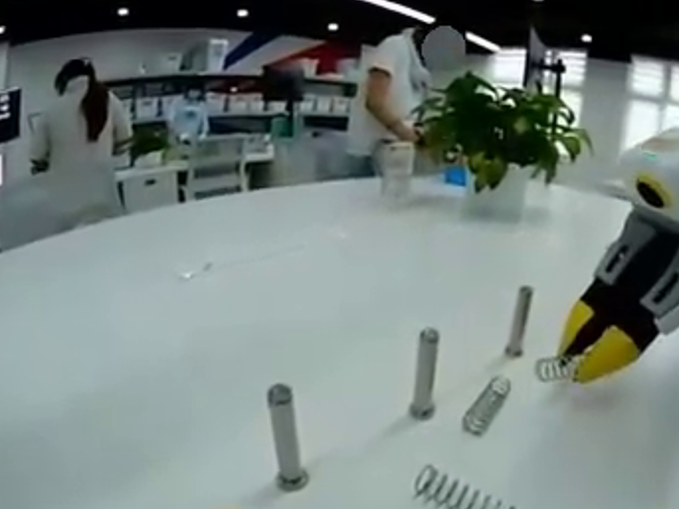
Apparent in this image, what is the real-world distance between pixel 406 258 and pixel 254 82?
6.08m

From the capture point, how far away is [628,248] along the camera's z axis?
0.25 metres

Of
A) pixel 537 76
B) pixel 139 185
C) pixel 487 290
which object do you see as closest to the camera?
pixel 487 290

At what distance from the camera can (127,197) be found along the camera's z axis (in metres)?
2.70

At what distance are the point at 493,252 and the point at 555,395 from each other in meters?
0.39

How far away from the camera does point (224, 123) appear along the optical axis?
225.61 inches

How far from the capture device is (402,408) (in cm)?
25.9

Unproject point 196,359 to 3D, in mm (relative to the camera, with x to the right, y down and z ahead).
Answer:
(-121, 81, 327)

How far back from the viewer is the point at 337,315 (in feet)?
1.32

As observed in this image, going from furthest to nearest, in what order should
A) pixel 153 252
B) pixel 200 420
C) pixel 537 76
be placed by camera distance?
pixel 537 76 → pixel 153 252 → pixel 200 420

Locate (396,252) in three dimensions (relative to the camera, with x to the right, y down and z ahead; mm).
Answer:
(83, -3, 606)

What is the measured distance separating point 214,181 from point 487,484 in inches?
125.12

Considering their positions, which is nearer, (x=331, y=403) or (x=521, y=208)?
(x=331, y=403)

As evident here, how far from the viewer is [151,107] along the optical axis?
4.79m

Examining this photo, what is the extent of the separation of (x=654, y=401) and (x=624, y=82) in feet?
18.84

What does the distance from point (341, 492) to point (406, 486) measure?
0.04 meters

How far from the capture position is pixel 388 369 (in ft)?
1.00

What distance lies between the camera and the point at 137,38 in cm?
462.4

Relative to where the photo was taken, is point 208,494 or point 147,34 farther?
point 147,34

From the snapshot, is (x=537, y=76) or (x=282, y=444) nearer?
(x=282, y=444)

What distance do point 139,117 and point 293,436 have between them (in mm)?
5523

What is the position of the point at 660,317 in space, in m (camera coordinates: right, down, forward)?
(0.198, 0.033, 0.203)

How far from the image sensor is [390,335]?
358mm
